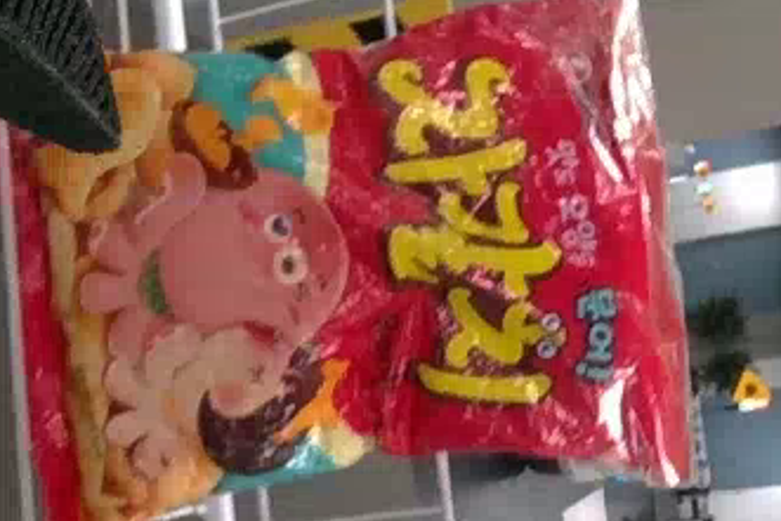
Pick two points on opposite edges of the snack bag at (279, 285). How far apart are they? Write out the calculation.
Real span ≈ 20.7 cm
Opposite edges: (24, 323), (664, 230)
Apparent span = sqrt((664 - 24)^2 + (323 - 230)^2) = 647 px
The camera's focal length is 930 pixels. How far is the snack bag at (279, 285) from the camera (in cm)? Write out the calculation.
Depth = focal length * real span / apparent span = 930 * 20.7 / 647 = 29.8 cm
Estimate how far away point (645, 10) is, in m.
1.411
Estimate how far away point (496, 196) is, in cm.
28.7
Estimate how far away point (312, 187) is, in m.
0.273
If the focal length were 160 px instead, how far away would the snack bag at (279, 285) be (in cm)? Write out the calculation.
Depth = focal length * real span / apparent span = 160 * 20.7 / 647 = 5.1 cm
